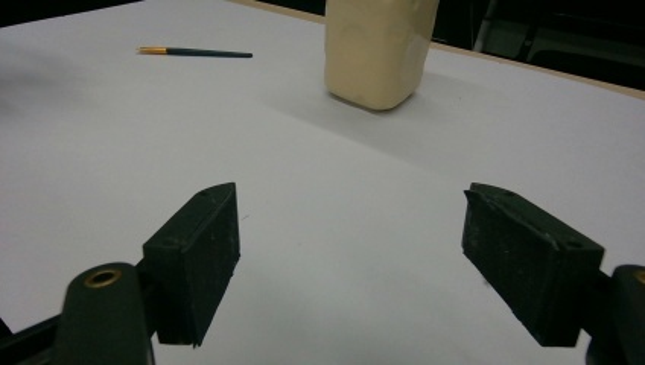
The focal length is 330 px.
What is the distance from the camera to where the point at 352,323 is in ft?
0.550

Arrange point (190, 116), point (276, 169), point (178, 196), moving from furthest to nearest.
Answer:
point (190, 116), point (276, 169), point (178, 196)

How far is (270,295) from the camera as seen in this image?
0.178 metres

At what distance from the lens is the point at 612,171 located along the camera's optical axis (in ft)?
0.886

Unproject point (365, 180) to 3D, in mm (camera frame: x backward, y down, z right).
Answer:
(-251, -2, 34)

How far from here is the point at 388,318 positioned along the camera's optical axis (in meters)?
0.170

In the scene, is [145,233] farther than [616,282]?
Yes

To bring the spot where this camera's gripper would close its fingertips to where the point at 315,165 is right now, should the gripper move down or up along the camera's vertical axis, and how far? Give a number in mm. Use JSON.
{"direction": "up", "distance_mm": 23}

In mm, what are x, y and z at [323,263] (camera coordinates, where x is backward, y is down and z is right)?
(-194, 47, 1)

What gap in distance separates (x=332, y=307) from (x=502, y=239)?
0.112m

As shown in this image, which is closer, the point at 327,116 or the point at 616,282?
the point at 616,282

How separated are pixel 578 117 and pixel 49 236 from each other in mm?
460

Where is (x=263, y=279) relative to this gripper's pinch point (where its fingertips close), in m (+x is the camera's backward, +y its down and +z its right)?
(-0.073, 0.046, -0.041)

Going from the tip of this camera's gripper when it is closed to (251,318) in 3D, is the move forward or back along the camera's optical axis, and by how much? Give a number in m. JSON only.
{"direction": "forward", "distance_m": 0.055}

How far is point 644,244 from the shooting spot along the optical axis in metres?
0.214

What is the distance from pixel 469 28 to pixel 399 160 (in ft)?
6.274

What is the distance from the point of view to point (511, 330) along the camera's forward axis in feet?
0.549

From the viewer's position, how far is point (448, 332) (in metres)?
0.166

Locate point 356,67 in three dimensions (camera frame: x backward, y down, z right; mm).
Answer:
(-301, -105, 32)

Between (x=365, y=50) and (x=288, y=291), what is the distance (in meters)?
0.211

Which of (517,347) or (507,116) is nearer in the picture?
(517,347)

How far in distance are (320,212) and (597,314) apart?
0.169 meters

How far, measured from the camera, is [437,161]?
10.66 inches

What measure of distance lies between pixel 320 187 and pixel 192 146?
0.117 m

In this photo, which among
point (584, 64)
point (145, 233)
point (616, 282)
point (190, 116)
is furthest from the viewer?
point (584, 64)

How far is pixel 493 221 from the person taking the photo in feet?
0.281

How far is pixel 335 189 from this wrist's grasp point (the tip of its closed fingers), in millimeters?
130
